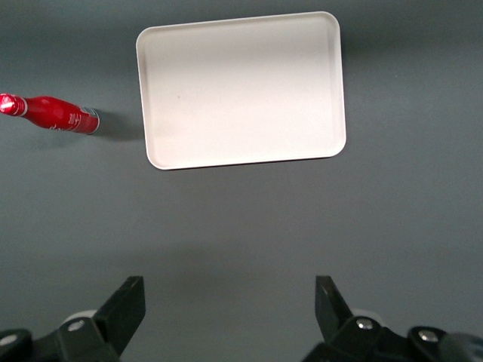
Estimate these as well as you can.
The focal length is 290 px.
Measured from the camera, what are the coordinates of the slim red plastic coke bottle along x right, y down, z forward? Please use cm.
(-30.2, -10.6, 44.5)
